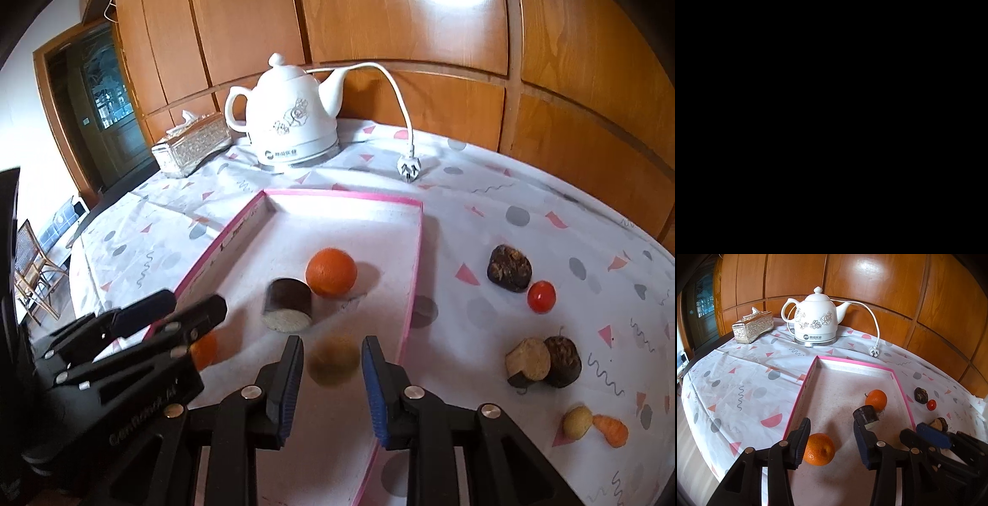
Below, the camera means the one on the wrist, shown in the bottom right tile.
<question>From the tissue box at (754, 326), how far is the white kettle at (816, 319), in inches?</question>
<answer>About 10.6 in</answer>
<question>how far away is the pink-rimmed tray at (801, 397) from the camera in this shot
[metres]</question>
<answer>About 0.184 m</answer>
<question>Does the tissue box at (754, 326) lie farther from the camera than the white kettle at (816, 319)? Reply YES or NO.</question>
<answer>YES</answer>
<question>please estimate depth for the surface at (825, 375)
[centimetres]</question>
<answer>About 25.1 cm</answer>
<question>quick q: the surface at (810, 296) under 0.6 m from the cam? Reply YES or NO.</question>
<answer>YES</answer>
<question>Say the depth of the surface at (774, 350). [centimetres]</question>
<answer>About 32.3 cm</answer>
